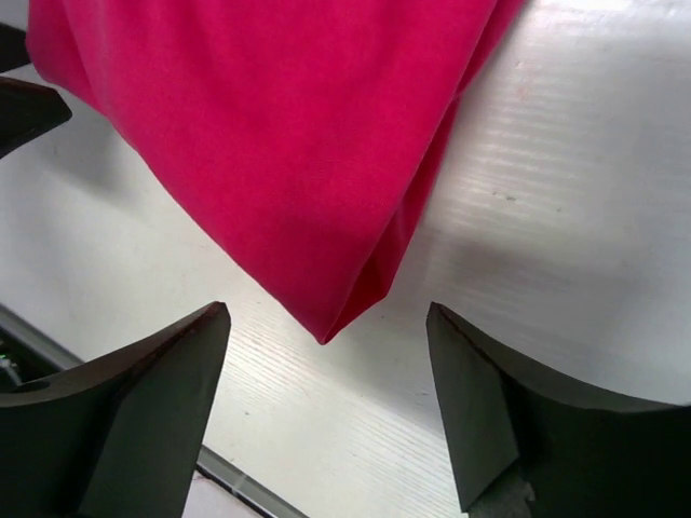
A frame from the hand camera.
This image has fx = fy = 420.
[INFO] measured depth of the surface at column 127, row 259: 26 cm
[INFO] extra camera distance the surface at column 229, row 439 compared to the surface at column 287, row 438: 4 cm
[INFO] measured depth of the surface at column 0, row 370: 44 cm
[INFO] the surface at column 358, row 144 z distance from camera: 12 cm
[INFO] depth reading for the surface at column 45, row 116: 18 cm
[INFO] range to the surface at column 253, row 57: 13 cm
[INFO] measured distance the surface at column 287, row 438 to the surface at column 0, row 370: 37 cm
